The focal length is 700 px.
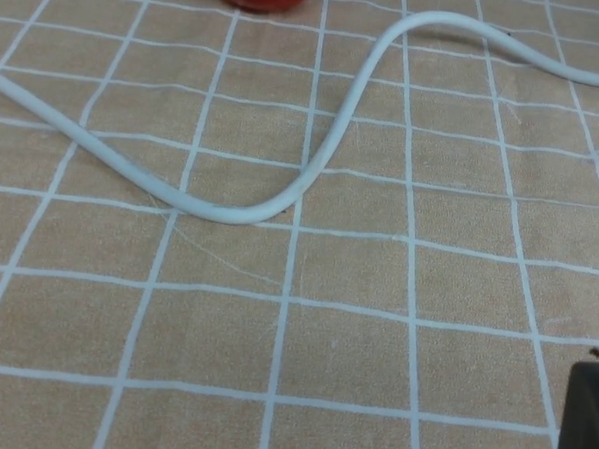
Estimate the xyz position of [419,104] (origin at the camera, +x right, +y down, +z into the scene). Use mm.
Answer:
(61, -62, 354)

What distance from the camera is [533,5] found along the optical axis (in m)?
0.452

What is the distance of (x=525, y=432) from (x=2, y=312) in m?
0.175

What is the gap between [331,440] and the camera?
21.5 centimetres

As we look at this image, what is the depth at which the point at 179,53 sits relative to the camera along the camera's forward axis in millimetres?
355

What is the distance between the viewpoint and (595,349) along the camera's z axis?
9.98 inches

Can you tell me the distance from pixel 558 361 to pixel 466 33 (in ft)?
0.759

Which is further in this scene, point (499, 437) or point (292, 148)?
point (292, 148)

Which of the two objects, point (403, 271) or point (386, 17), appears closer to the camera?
point (403, 271)

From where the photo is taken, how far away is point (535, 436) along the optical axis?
22.4 cm

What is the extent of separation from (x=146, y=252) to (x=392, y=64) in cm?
18.6

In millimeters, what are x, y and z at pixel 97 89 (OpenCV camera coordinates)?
(-91, -61, 325)

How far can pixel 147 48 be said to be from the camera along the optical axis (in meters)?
0.355

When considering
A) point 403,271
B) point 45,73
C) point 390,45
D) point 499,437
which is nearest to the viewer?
point 499,437

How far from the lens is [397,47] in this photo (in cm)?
39.1

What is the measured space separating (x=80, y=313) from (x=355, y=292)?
3.76 inches

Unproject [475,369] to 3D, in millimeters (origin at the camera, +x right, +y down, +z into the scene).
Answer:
(62, 51, 241)

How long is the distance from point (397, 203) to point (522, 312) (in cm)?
7.1

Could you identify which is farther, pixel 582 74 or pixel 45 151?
pixel 582 74

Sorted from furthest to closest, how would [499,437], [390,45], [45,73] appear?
1. [390,45]
2. [45,73]
3. [499,437]

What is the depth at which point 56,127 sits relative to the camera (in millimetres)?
299

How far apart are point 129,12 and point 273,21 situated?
76mm

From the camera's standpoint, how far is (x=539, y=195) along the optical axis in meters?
0.316
